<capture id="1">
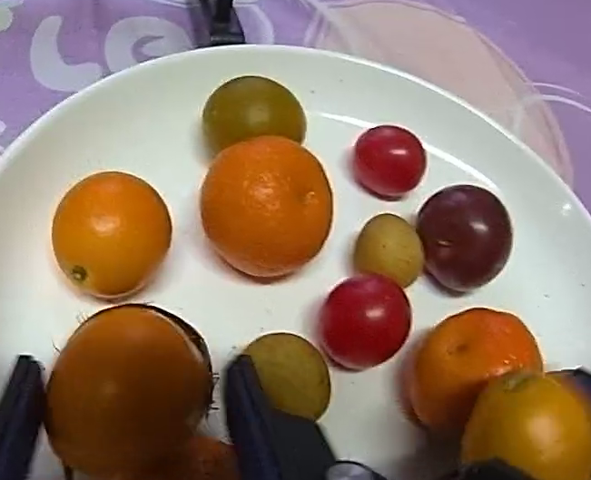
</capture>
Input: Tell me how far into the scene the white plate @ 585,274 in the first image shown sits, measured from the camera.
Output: 21.9 centimetres
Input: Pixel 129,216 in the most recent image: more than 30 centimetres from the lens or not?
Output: No
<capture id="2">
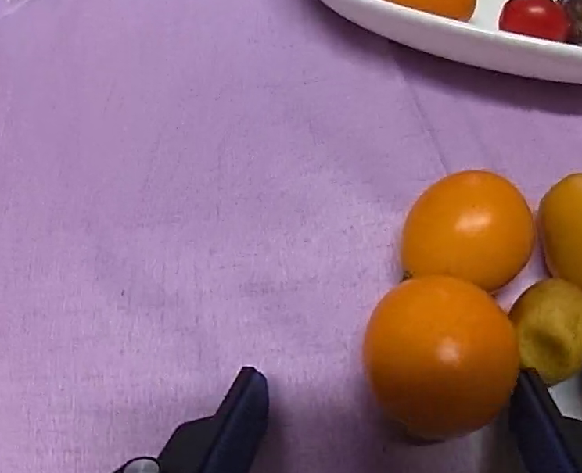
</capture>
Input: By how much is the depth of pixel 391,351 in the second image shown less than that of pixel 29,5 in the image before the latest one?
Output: 15.6 centimetres
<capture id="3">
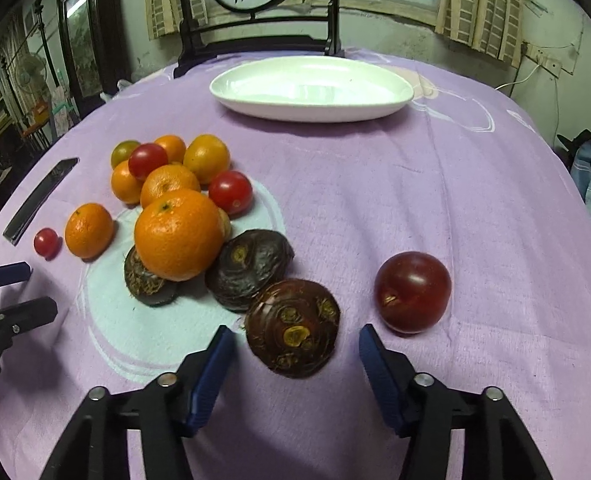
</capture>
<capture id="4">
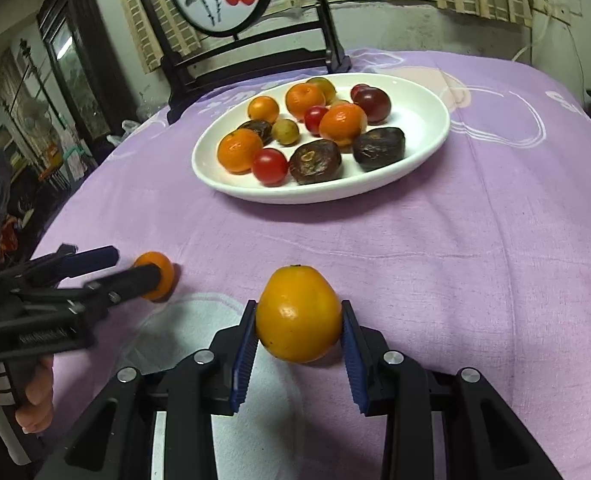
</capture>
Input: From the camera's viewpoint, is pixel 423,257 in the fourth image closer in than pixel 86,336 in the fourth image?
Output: No
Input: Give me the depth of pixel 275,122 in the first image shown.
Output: 19.8 centimetres
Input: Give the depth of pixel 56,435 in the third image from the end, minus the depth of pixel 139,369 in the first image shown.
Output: 2.1 centimetres
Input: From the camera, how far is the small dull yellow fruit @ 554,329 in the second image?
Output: 10.3 centimetres
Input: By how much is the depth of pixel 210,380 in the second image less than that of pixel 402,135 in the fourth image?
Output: 5.3 centimetres
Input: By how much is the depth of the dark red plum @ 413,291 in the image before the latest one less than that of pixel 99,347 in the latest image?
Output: 6.2 centimetres
